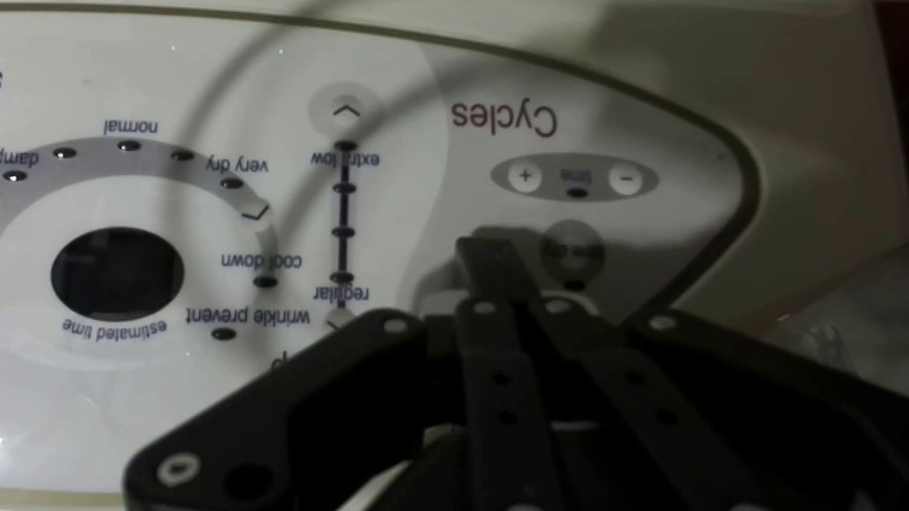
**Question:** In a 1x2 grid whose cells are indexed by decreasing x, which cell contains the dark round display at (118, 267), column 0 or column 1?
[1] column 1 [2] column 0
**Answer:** [1] column 1

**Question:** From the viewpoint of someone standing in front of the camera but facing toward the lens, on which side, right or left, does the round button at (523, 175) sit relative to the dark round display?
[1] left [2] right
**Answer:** [1] left

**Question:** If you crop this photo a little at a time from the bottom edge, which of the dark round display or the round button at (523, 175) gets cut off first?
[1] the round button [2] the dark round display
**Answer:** [2] the dark round display

